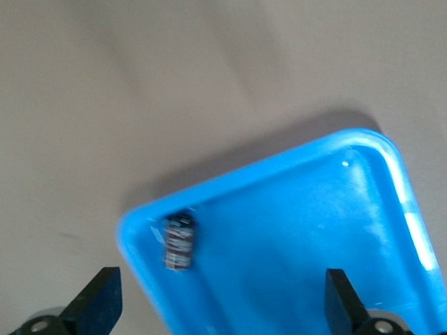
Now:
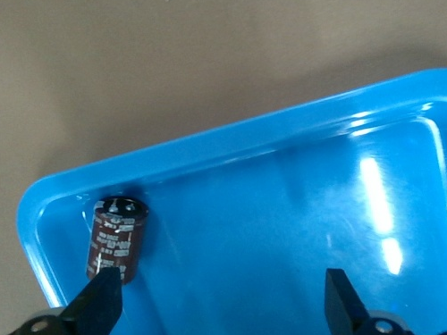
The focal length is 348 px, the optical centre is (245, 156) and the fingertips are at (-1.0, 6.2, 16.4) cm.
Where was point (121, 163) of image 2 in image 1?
[179, 198]
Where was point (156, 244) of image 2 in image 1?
[204, 242]
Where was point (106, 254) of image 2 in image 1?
[176, 251]
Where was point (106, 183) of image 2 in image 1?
[169, 209]
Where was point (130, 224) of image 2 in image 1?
[189, 232]
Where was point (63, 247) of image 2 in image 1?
[145, 250]
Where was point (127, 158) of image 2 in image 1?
[183, 195]
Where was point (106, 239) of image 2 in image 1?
[175, 242]
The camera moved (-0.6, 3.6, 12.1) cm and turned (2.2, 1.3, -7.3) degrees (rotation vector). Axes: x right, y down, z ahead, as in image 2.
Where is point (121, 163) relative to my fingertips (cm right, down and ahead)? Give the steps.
Match in image 1: (179, 198)
Lens distortion: small
Corrected for the turn = (179, 198) rotated by (-2.2, -1.3, 7.3) degrees = (165, 202)
Parallax in x = 165 - 121 = 44 px
Pixels from centre = 165 - 245 = -80 px
Depth = (focal length * move right - pixels from centre * move ahead) / parallax = (348 * (-0.6) - (-80) * 12.1) / 44 = (-208.8 - (-968)) / 44 = 759.2 / 44 = 17.3 cm
Right of the camera = (x - centre x) * depth / focal length = (121 - 245) * 17.3 / 348 = -6.2 cm
Down from the camera = (y - centre y) * depth / focal length = (163 - 156) * 17.3 / 348 = 0.3 cm
Offset = (right, down, depth) - fingertips = (-6.2, 0.3, 17.3) - (-1.0, 6.2, 16.4) = (-5.2, -5.9, 0.9) cm
Between the fingers? no
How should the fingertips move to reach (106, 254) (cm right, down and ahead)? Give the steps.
Match in image 1: (176, 251)
Lens distortion: small
Corrected for the turn = (176, 251) rotated by (-2.2, -1.3, 7.3) degrees = (154, 256)
Parallax in x = 154 - 106 = 48 px
Pixels from centre = 154 - 245 = -91 px
Depth = (focal length * move right - pixels from centre * move ahead) / parallax = (348 * (-0.6) - (-91) * 12.1) / 48 = (-208.8 - (-1101.1)) / 48 = 892.3 / 48 = 18.6 cm
Right of the camera = (x - centre x) * depth / focal length = (106 - 245) * 18.6 / 348 = -7.4 cm
Down from the camera = (y - centre y) * depth / focal length = (254 - 156) * 18.6 / 348 = 5.2 cm
Offset = (right, down, depth) - fingertips = (-7.4, 5.2, 18.6) - (-1.0, 6.2, 16.4) = (-6.4, -1.0, 2.2) cm
Between the fingers? no
